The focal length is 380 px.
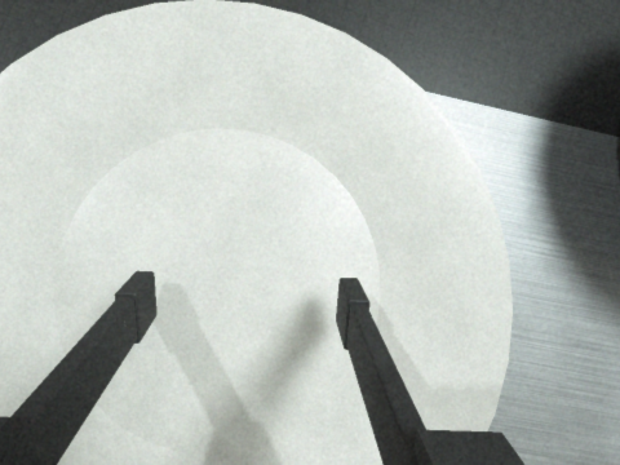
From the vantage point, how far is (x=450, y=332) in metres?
0.168

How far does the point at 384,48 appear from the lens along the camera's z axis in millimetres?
197

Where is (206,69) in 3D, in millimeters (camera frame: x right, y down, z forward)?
(-47, -72, 163)

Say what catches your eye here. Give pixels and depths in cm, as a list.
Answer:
- plate [229,229]: 16.4 cm

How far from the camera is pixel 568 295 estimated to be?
196 mm

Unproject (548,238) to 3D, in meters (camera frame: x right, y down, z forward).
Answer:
(0.116, 0.003, 0.198)

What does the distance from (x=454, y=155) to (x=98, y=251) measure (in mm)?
160

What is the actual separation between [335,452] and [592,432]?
125mm

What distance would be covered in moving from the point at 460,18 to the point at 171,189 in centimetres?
17.5

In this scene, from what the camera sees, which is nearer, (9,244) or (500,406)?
(9,244)

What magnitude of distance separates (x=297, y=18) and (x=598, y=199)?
0.175 meters

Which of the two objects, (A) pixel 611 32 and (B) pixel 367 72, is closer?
(B) pixel 367 72

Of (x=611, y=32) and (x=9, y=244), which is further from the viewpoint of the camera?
(x=611, y=32)

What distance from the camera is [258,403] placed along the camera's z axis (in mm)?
157

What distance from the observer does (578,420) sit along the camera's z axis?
0.189 m

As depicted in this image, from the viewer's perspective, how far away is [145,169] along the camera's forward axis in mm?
160

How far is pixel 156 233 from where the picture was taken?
15.7 cm

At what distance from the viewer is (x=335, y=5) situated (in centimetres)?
19.5
